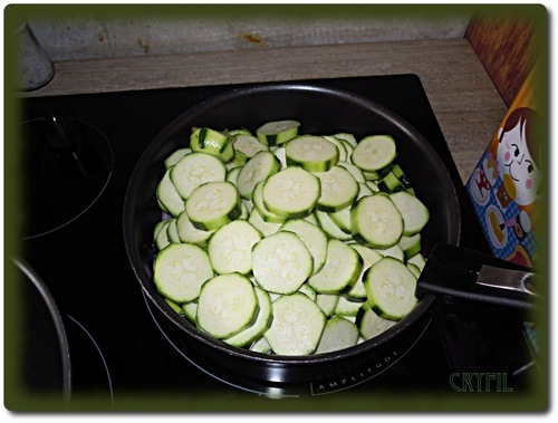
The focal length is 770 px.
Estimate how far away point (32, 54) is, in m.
0.797
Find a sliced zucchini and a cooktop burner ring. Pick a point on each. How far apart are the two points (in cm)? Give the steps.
Sliced zucchini: pixel (281, 262), depth ~ 60.5 cm
Cooktop burner ring: pixel (60, 171), depth ~ 73.2 cm
Gap in the image plane ~ 22.5 cm
Depth gap = 73.2 - 60.5 = 12.7 cm
Distance = sqrt(gap in the image plane**2 + depth gap**2) = sqrt(22.5**2 + 12.7**2) = 25.8 cm
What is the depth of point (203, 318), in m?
0.596
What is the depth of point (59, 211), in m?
0.708
